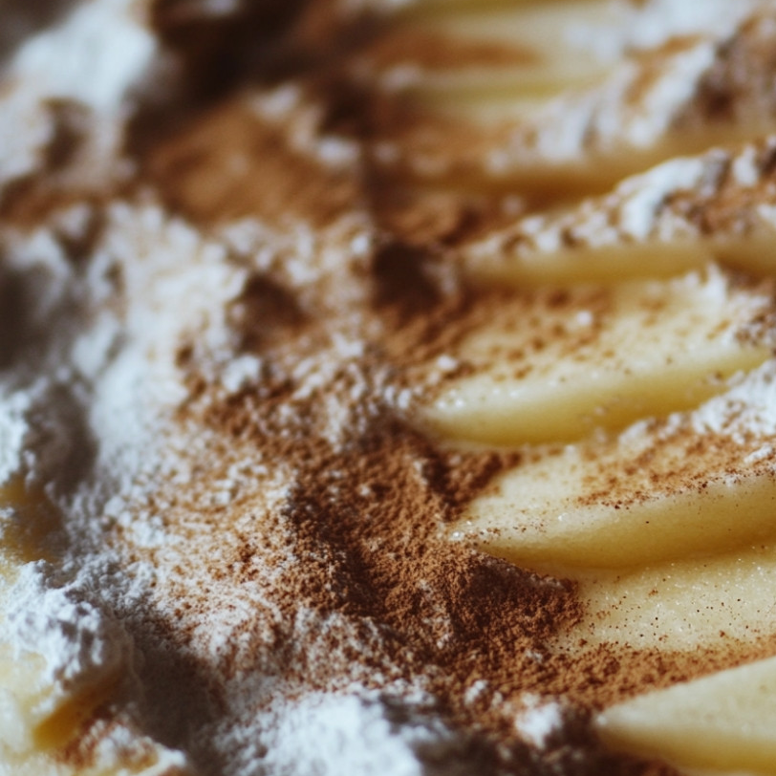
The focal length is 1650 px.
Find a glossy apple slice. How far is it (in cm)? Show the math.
Pixel: (593, 361)
Opposite edges: (424, 404), (763, 304)
Apparent size = √((763 − 424)² + (404 − 304)²) = 353 px
True size ≈ 3.2 cm
Depth = focal length × true size ÷ apparent size = 1650 × 3.2 ÷ 353 = 15.0 cm
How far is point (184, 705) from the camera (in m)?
0.131
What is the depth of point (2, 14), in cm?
20.6
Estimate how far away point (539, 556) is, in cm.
13.9
